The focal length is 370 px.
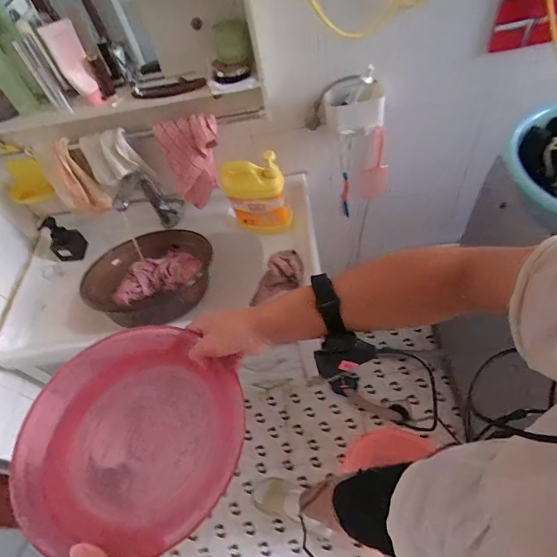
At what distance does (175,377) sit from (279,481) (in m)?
0.910

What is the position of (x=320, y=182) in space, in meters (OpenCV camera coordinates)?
(0.119, -0.274, 1.062)

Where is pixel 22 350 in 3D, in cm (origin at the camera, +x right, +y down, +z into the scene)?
(-56.1, 15.9, 81.2)

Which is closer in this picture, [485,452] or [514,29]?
[485,452]

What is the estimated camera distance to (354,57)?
821mm

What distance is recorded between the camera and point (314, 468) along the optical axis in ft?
4.181

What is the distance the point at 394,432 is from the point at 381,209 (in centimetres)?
72.0

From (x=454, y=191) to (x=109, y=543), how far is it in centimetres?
122.1

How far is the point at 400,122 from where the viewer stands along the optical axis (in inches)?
40.11

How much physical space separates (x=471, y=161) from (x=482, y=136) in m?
0.091

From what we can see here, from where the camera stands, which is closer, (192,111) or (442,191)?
(192,111)

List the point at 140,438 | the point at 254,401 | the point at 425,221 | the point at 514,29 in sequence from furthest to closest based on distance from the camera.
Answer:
the point at 254,401 > the point at 425,221 > the point at 514,29 > the point at 140,438

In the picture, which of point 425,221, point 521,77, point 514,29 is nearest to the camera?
point 514,29

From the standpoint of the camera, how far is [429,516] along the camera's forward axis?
1.685 ft

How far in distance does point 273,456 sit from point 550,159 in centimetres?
118.0

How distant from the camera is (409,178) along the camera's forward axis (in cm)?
113.0

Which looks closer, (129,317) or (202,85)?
(202,85)

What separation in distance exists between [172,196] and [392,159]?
642 mm

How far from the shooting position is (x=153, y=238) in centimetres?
99.8

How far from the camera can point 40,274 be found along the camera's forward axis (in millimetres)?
983

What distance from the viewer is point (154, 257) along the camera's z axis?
3.292 feet

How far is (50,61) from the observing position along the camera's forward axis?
70.3cm

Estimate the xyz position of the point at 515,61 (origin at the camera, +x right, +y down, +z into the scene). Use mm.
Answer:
(496, -455, 777)
